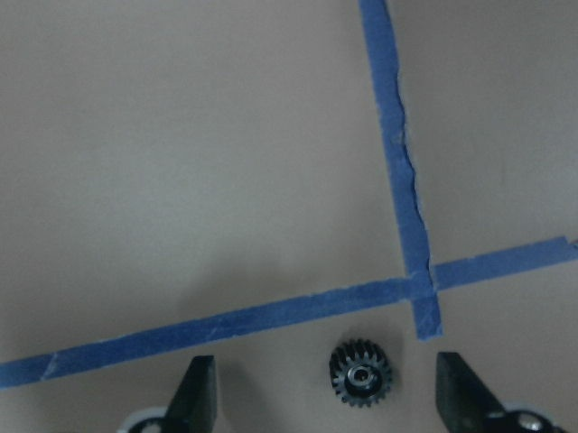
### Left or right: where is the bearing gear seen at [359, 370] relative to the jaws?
right

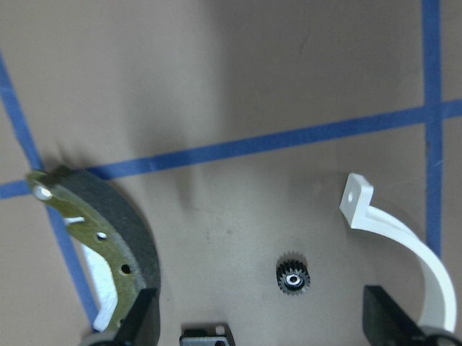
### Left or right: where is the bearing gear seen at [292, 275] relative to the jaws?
right

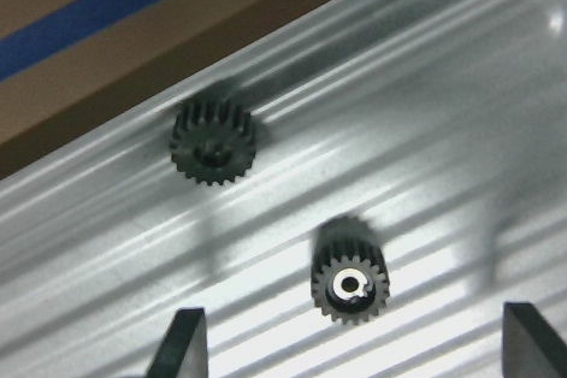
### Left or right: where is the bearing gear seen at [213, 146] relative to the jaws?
left

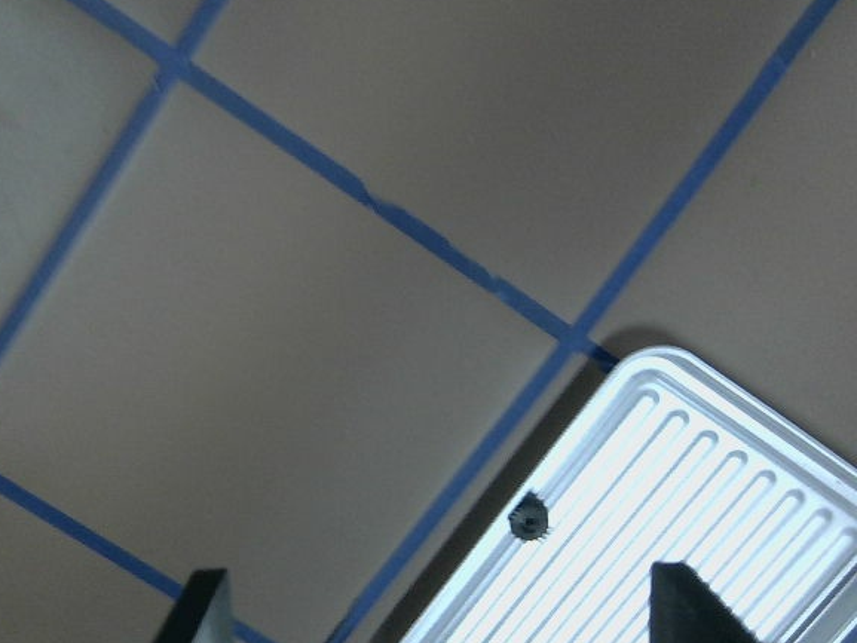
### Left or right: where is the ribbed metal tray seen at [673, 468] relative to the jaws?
right

